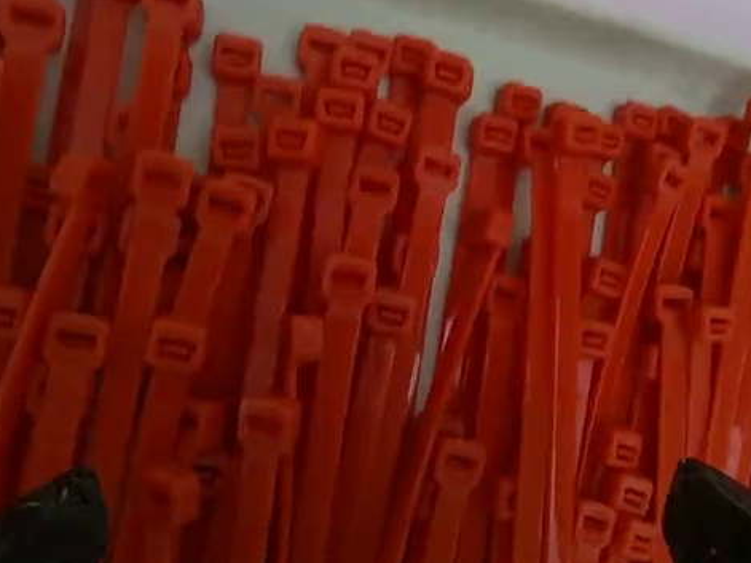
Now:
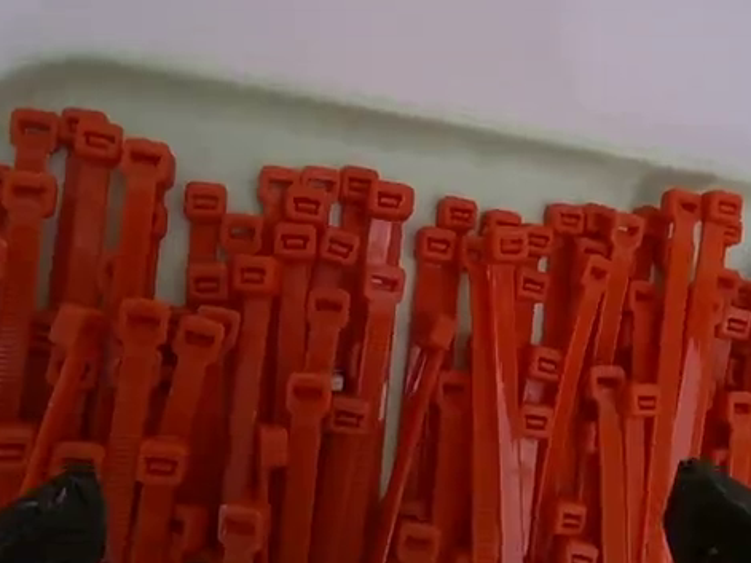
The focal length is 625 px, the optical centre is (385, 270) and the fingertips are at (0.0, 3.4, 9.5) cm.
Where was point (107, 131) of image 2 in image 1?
out of view
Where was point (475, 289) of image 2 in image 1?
[539, 185]
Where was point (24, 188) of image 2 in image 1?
[26, 14]
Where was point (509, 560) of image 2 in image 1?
[558, 491]
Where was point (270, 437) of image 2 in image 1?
[302, 327]
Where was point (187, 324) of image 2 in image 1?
[212, 189]
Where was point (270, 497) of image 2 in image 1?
[299, 396]
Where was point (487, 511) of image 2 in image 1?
[537, 434]
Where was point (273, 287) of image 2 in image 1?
[314, 157]
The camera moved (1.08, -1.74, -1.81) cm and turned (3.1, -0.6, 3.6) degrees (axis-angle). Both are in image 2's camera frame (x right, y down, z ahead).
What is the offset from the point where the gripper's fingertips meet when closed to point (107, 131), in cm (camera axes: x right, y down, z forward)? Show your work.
Match in image 1: out of view, so can't triangulate
Depth by eye: about 13.3 cm
Right of the camera = (x - centre x) * depth / focal length = (107 - 385) * 13.3 / 625 = -5.9 cm
Down from the camera = (y - centre y) * depth / focal length = (131 - 270) * 13.3 / 625 = -3.0 cm
Offset = (right, down, depth) - fingertips = (-5.9, -3.0, 13.3) - (0.0, 3.4, 9.5) = (-5.9, -6.4, 3.8) cm
Would the fingertips close on that exact spot? no
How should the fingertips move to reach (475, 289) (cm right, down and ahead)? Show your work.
Match in image 1: (539, 185)
Lens distortion: small
Corrected for the turn = (539, 185) rotated by (-3.1, 0.6, -3.6) degrees = (540, 209)
Disparity in y = 209 - 289 = -80 px
Pixels from centre = 209 - 270 = -61 px
Depth = (focal length * move down - pixels from centre * move ahead) / disparity = (625 * (-1.74) - (-61) * (-1.81)) / (-80) = (-1087.5 - 110.41) / (-80) = -1197.91 / (-80) = 15.0 cm
Right of the camera = (x - centre x) * depth / focal length = (475 - 385) * 15.0 / 625 = 2.2 cm
Down from the camera = (y - centre y) * depth / focal length = (289 - 270) * 15.0 / 625 = 0.5 cm
Offset = (right, down, depth) - fingertips = (2.2, 0.5, 15.0) - (0.0, 3.4, 9.5) = (2.2, -2.9, 5.5) cm
Would the fingertips close on that exact spot? no
